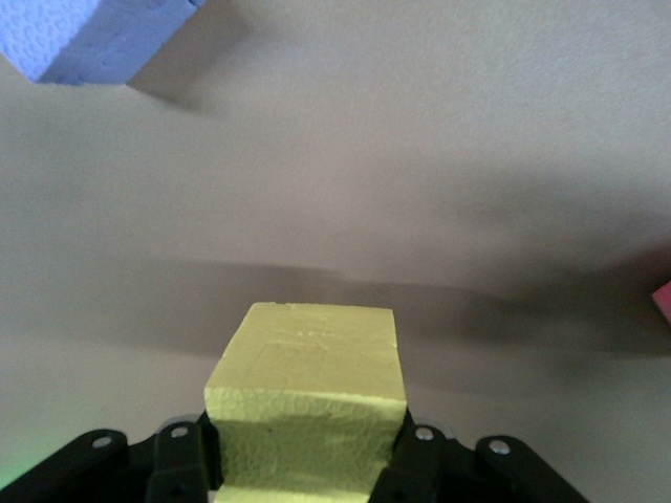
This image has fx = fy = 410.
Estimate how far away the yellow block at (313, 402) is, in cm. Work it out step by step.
True span ≈ 5.7 cm
Endpoints: (206, 402), (405, 402)
Apparent span = 405 - 206 = 199 px
Distance from the camera = focal length × true span / apparent span = 410 × 5.7 / 199 = 11.7 cm
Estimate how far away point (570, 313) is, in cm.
22.8
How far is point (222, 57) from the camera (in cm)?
18.6
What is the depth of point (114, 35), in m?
0.15
